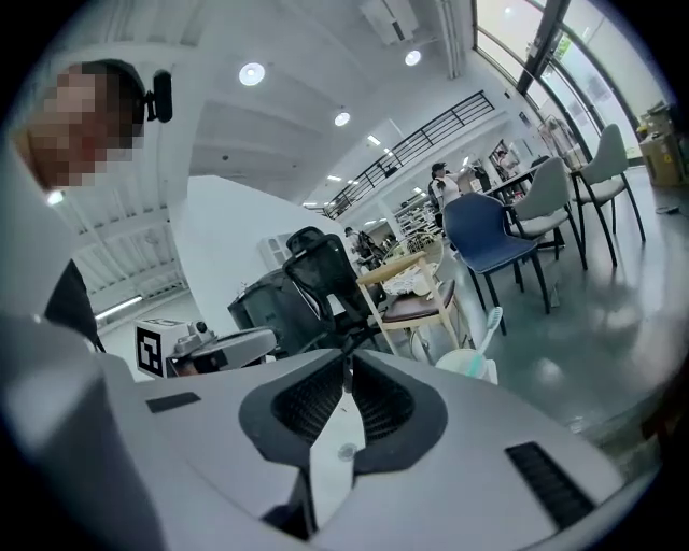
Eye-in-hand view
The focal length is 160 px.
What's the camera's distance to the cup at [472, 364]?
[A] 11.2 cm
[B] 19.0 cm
B
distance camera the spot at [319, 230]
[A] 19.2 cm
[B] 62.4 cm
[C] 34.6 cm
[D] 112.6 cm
D
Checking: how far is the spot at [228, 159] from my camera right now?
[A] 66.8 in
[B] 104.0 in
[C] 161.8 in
C
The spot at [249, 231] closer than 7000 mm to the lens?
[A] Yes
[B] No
A
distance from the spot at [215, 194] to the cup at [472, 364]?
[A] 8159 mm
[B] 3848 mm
B
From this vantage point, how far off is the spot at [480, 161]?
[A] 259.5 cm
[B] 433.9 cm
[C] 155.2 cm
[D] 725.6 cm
B
